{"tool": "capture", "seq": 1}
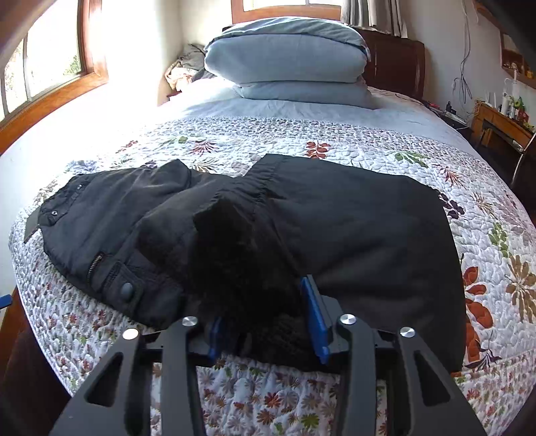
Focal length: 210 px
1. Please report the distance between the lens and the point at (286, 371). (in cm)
13.0cm
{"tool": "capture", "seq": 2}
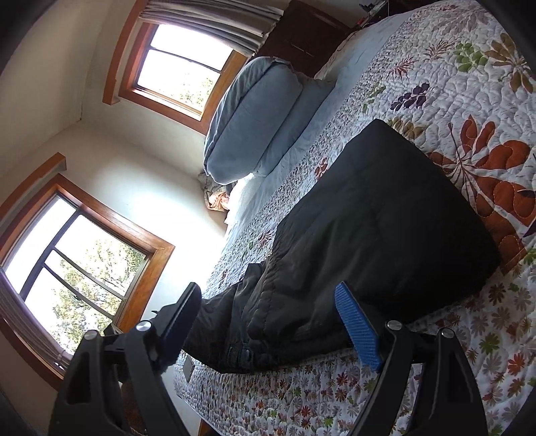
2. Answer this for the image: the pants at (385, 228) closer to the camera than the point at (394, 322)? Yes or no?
No
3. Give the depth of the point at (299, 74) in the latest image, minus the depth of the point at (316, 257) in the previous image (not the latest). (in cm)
63.8cm
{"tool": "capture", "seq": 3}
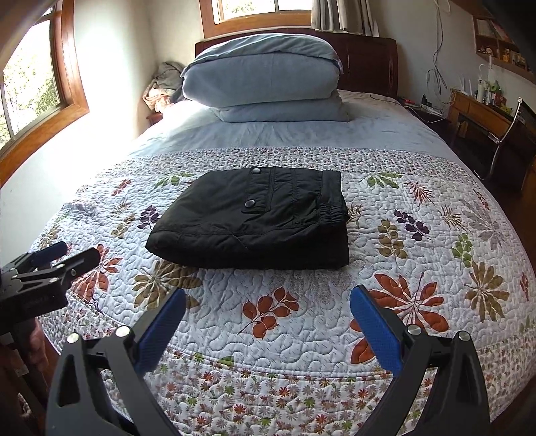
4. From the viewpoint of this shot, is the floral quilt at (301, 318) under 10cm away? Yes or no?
No
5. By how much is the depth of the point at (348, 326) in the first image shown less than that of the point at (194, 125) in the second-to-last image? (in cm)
185.7cm
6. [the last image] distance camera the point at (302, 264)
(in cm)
30.1cm
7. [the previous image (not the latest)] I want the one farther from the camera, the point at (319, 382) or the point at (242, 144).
The point at (242, 144)
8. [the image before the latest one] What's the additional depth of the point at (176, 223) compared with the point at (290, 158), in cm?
103.9cm
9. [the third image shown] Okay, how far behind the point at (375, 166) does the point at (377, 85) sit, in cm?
72.3cm
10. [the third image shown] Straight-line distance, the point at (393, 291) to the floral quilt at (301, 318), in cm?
14.6cm
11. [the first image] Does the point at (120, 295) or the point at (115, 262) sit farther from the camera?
The point at (115, 262)
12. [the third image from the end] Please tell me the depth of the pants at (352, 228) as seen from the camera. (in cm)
14.3cm
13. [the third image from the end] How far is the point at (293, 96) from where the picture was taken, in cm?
72.9cm
